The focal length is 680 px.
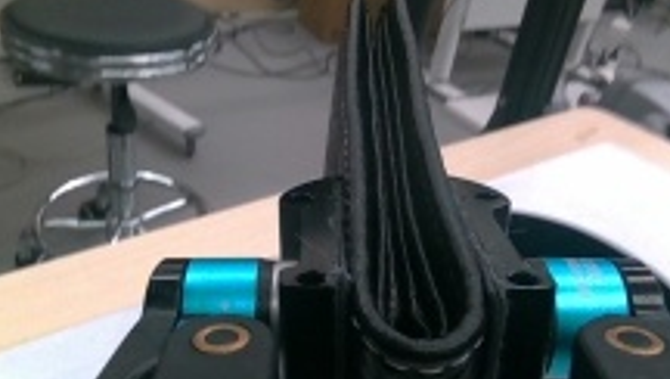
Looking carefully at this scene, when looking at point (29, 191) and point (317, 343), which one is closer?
point (317, 343)

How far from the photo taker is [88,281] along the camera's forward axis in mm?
348

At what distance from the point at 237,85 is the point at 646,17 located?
253.4cm

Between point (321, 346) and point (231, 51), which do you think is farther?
point (231, 51)

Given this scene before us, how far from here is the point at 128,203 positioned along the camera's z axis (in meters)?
1.249

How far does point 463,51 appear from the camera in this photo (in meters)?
2.771

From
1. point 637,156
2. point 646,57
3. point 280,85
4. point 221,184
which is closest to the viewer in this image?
point 637,156

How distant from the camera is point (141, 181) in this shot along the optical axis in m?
1.464

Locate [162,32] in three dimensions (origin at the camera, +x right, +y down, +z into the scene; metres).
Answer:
(-0.254, -0.230, 1.009)

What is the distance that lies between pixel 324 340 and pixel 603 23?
12.129 feet

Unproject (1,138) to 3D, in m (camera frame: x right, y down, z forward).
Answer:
(-0.830, -0.126, 1.676)

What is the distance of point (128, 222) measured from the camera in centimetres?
126.8

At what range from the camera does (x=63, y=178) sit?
1.560 metres

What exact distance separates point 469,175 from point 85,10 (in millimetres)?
747

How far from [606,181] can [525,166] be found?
66mm

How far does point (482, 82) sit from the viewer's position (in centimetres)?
246.9

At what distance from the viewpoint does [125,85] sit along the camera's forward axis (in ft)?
3.397

